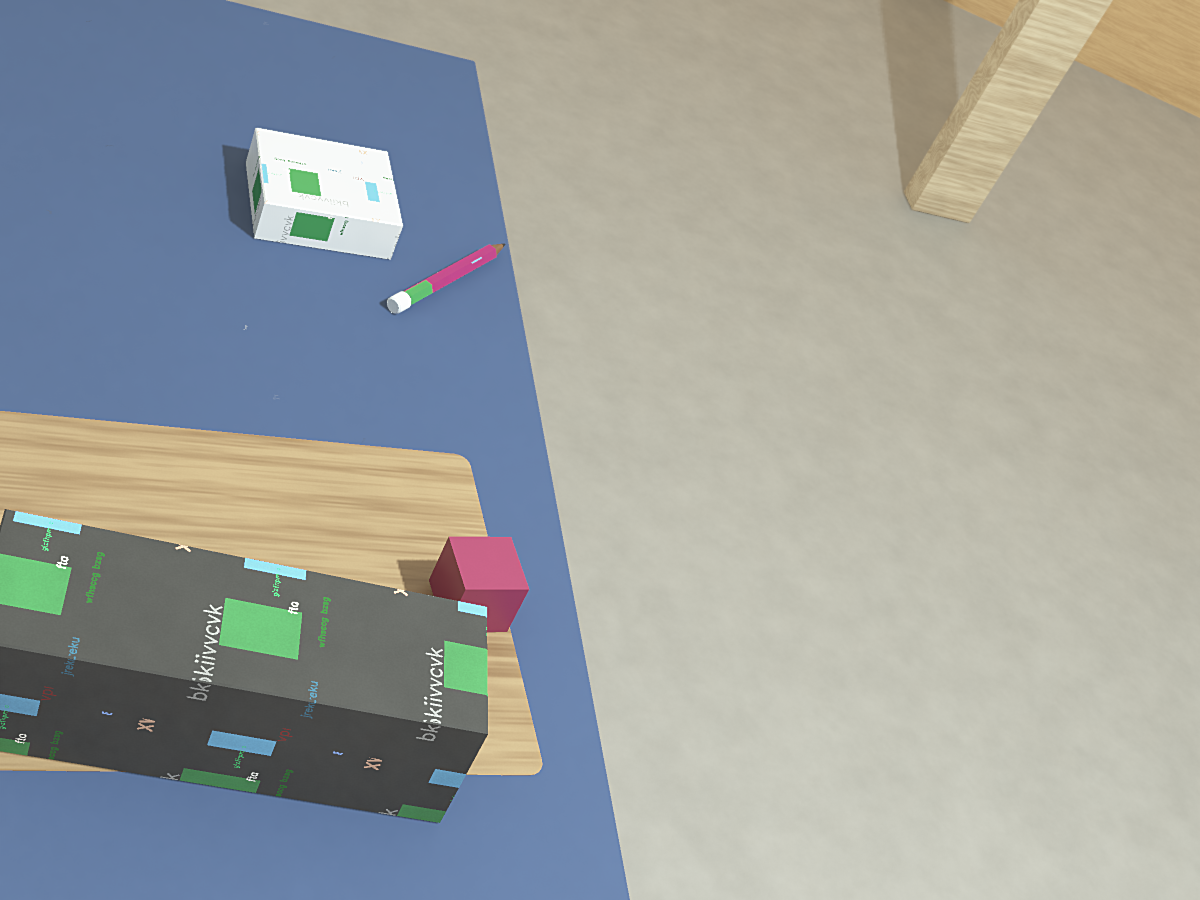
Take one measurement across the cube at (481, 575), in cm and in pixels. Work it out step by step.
Actual size ≈ 4.6 cm
Endpoints: (440, 555), (524, 597)
Apparent size = sqrt((524 - 440)^2 + (597 - 555)^2) = 94 px
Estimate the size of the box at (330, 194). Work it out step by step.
Actual size ≈ 8.9 cm
Endpoints: (248, 182), (398, 205)
Apparent size = sqrt((398 - 248)^2 + (205 - 182)^2) = 152 px
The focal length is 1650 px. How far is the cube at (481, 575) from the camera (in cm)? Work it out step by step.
Distance = focal length * actual size / apparent size = 1650 * 4.6 / 94 = 80.7 cm
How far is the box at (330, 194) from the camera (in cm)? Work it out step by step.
Distance = focal length * actual size / apparent size = 1650 * 8.9 / 152 = 96.6 cm
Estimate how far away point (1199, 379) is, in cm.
275.0
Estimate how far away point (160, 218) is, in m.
0.945
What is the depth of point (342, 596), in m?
0.704
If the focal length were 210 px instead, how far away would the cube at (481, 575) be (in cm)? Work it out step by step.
Distance = focal length * actual size / apparent size = 210 * 4.6 / 94 = 10.3 cm
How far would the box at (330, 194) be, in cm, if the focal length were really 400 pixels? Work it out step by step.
Distance = focal length * actual size / apparent size = 400 * 8.9 / 152 = 23.4 cm
